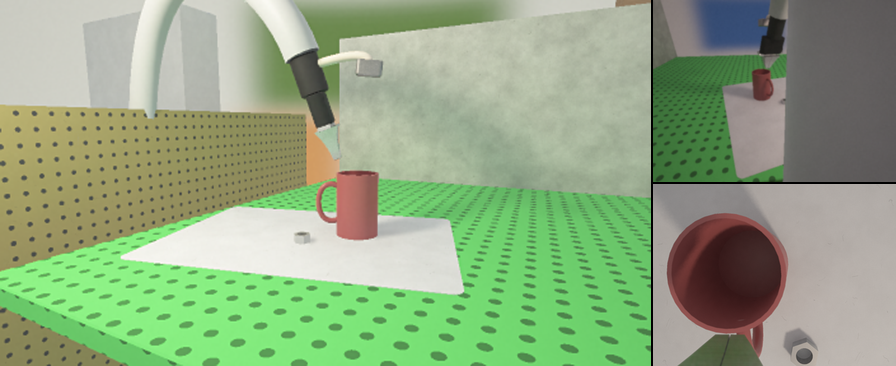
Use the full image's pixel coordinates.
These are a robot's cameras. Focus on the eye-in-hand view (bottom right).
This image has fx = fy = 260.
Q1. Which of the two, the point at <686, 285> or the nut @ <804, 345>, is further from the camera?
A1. the nut @ <804, 345>

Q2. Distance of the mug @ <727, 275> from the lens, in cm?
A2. around 26.8 centimeters

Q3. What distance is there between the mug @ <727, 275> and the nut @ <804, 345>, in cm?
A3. around 10.4 centimeters

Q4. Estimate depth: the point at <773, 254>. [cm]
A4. around 26.3 centimeters

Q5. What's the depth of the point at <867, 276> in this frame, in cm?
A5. around 26.3 centimeters

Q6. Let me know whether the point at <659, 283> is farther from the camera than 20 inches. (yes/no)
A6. no

